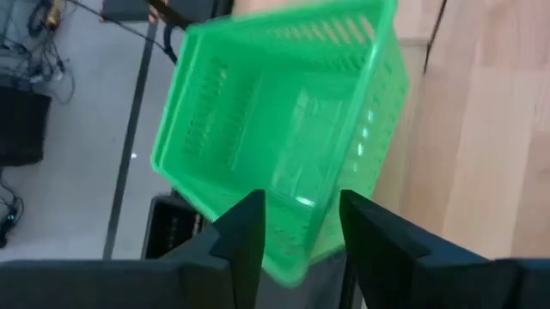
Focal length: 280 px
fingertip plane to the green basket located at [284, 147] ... 0.116m.
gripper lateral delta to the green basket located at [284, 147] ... Left: 0.005m.
